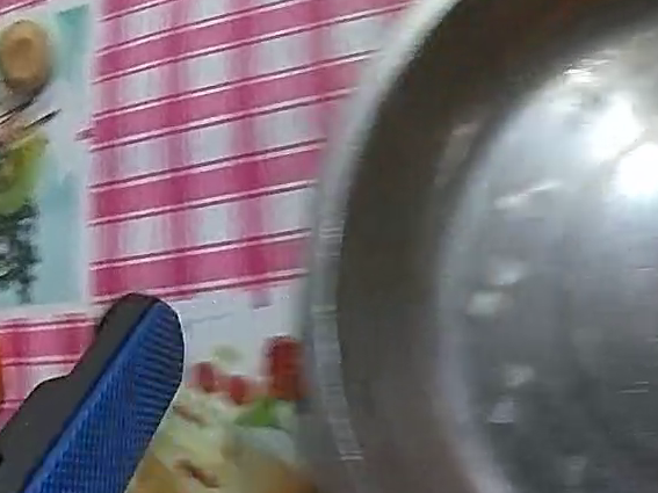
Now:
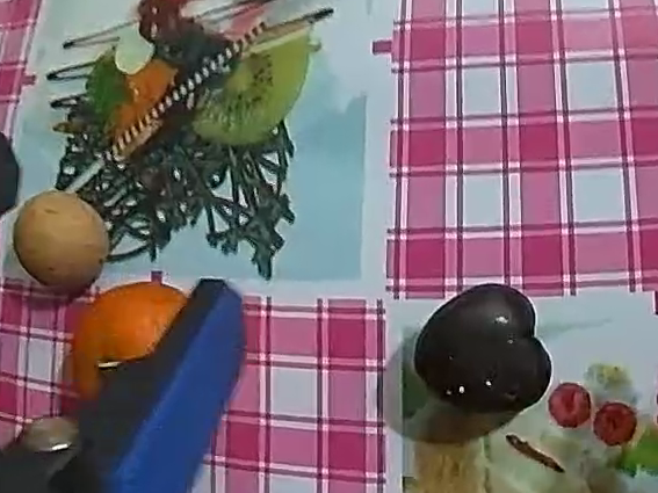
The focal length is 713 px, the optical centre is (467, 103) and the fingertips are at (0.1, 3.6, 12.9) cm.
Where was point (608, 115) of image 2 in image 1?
[227, 163]
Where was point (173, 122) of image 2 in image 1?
out of view
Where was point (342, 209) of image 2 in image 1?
[66, 252]
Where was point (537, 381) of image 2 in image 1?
[173, 362]
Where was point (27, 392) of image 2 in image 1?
out of view
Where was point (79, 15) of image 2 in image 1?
out of view
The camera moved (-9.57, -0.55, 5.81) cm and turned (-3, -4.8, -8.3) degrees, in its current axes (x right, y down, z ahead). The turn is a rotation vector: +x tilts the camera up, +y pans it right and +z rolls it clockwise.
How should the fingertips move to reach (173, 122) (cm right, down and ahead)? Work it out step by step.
Match in image 1: out of view, so can't triangulate
Depth by eye ~ 18.7 cm
Right of the camera ~ -8.2 cm
Down from the camera ~ 0.5 cm
From the fingertips = (right, down, depth) - fingertips = (-8.2, 0.5, 18.7) - (0.1, 3.6, 12.9) = (-8.3, -3.1, 5.8) cm
Would closing now pinch that exact spot? no
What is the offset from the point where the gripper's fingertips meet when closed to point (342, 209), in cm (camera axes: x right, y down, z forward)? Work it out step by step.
Match in image 1: (66, 252)
Lens distortion: too large to triangulate
Depth by eye ~ 17.1 cm
Right of the camera = (x - centre x) * depth / focal length = (342 - 467) * 17.1 / 713 = -3.0 cm
Down from the camera = (y - centre y) * depth / focal length = (209 - 103) * 17.1 / 713 = 2.5 cm
From the fingertips = (right, down, depth) - fingertips = (-3.0, 2.5, 17.1) - (0.1, 3.6, 12.9) = (-3.1, -1.1, 4.2) cm
Would closing now pinch that exact spot? no
